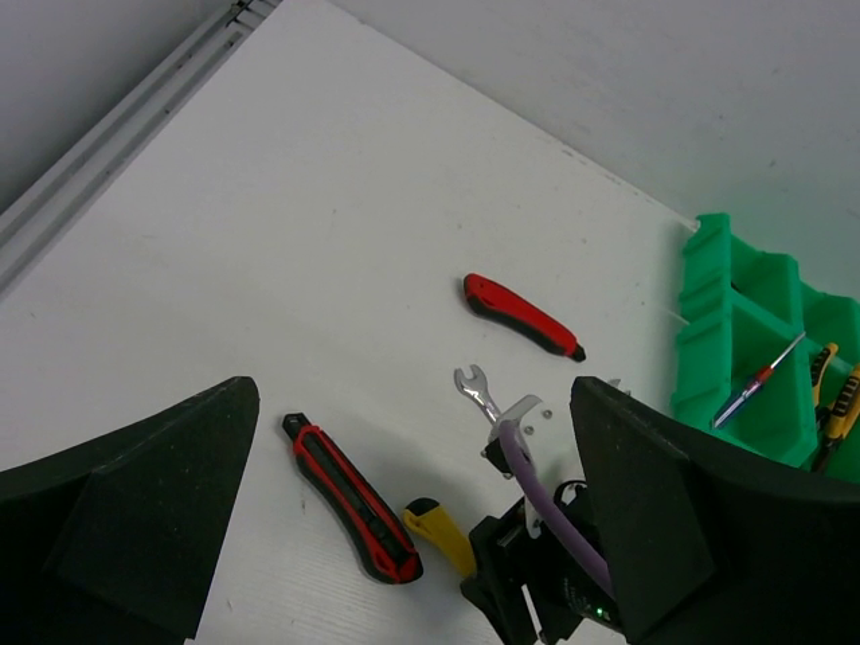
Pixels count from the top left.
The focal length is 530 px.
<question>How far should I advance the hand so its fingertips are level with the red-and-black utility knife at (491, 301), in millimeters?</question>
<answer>274</answer>
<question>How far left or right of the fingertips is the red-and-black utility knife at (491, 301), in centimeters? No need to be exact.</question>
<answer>6 right</answer>
